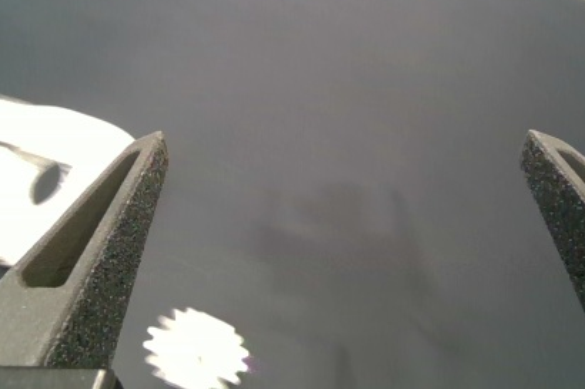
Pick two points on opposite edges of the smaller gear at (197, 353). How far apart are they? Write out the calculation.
True span ≈ 7.3 cm
Opposite edges: (148, 329), (238, 373)
Span in the image = √((238 − 148)² + (373 − 329)²) = 100 px
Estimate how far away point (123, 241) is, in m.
0.095
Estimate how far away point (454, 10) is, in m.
0.538
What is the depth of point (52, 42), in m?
0.443
